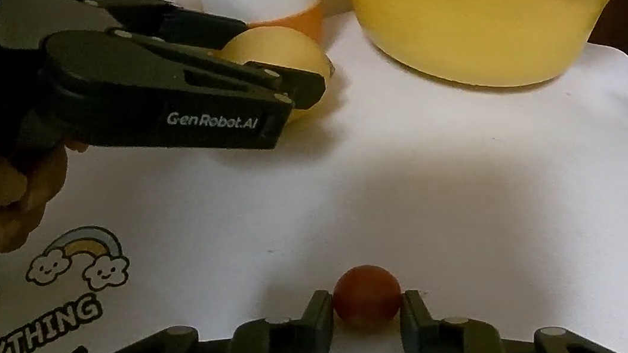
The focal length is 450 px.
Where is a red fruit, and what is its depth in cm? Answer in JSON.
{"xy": [366, 297], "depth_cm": 13.4}
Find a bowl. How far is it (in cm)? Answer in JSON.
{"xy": [455, 19], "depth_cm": 22.4}
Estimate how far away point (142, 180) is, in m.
0.216
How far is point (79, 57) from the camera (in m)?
0.102
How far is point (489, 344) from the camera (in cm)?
8.4
